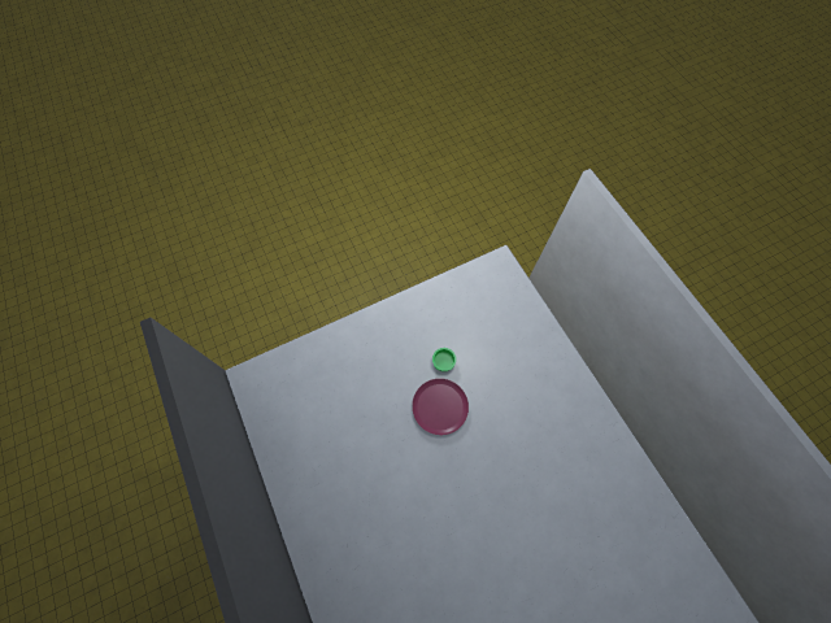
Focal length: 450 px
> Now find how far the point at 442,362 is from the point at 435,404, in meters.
0.107 meters
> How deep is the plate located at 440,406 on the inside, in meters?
0.008 meters
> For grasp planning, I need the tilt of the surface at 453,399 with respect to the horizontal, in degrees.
1 degree
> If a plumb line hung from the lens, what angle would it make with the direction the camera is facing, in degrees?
23 degrees
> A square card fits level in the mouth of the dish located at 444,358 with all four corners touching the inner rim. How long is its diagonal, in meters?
0.051 meters
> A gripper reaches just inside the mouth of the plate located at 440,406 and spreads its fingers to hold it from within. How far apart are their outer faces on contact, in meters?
0.135 meters
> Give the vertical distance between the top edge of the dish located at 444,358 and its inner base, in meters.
0.018 meters
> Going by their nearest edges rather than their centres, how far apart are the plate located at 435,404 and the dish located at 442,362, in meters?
0.017 meters
